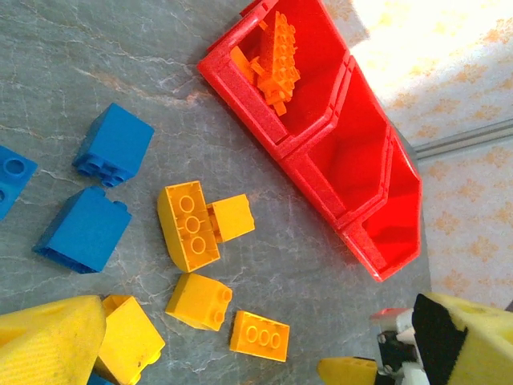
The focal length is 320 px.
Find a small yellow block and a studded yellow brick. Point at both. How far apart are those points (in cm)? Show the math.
Small yellow block: pixel (128, 341), depth ~ 17.8 cm
Studded yellow brick: pixel (188, 224), depth ~ 24.3 cm
Difference across the image ~ 6.4 cm
Depth difference = 24.3 - 17.8 = 6.5 cm
Distance = sqrt(difference across the image**2 + depth difference**2) = sqrt(6.4**2 + 6.5**2) = 9.1 cm
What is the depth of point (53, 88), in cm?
20.6
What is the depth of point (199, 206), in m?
0.25
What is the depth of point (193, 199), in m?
0.25
